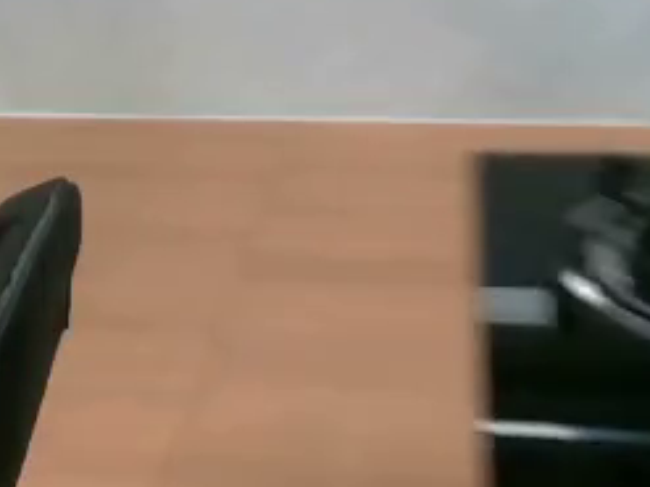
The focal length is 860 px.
The estimated depth of point (569, 230) from the camera is 73 centimetres.
A string stretched from point (622, 96) to point (409, 311) would measure 39 centimetres.
Checking point (409, 311) against point (369, 477), the one with less depth is point (369, 477).
